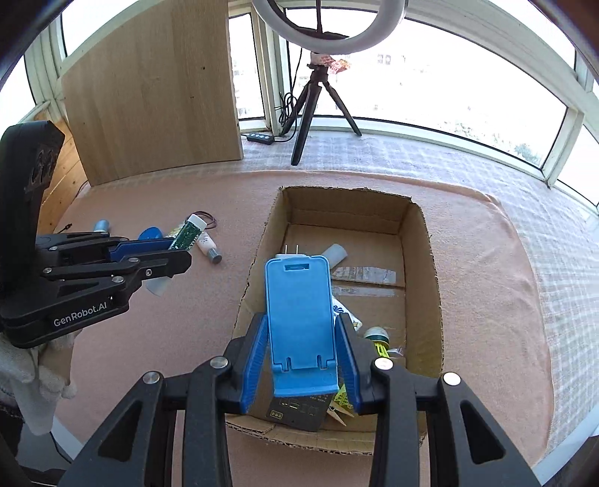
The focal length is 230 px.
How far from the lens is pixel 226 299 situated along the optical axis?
263 mm

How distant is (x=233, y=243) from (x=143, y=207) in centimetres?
24.5

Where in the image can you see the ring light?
[329,26]

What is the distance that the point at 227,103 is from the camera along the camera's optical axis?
13.42 inches

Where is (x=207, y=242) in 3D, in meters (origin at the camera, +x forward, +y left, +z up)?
(0.290, 0.124, 0.024)

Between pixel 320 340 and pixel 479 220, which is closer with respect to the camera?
pixel 320 340

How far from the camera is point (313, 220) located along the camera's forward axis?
0.995 ft

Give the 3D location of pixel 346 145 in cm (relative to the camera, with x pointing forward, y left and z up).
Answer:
(44.2, -9.7, 24.4)

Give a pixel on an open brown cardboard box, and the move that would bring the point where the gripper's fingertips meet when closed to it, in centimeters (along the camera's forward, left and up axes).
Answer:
(421,239), offset (10.0, -13.1, 5.9)

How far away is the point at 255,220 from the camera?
328 mm

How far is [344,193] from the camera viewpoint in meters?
0.264

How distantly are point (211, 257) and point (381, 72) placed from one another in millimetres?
532

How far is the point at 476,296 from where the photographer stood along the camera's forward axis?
240mm

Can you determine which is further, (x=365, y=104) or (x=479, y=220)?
(x=365, y=104)

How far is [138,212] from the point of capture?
0.369m

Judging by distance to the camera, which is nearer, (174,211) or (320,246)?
(320,246)

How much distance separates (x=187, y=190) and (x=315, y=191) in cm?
26.6

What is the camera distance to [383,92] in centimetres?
41.6

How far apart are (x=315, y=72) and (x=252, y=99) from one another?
21.5 cm
